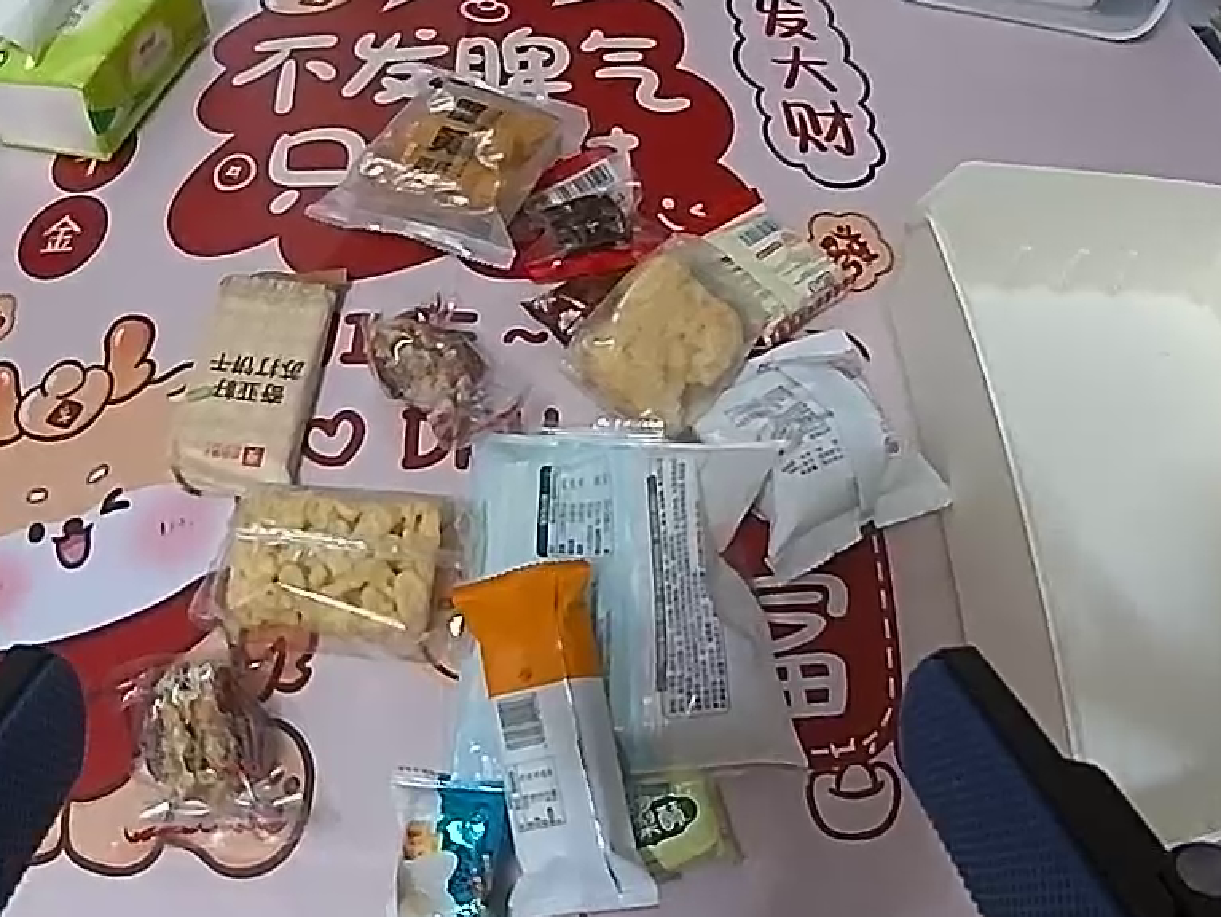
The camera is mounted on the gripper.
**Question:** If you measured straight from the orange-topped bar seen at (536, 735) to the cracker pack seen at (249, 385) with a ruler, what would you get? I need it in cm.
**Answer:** 21.0 cm

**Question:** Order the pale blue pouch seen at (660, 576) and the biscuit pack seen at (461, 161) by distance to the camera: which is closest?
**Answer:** the pale blue pouch

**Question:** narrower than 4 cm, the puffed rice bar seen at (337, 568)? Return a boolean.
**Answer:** false

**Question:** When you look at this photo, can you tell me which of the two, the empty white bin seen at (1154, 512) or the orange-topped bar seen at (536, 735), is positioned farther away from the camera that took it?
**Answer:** the empty white bin

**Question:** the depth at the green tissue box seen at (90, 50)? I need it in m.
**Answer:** 0.515 m

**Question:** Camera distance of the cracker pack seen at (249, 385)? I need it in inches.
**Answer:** 17.4 in

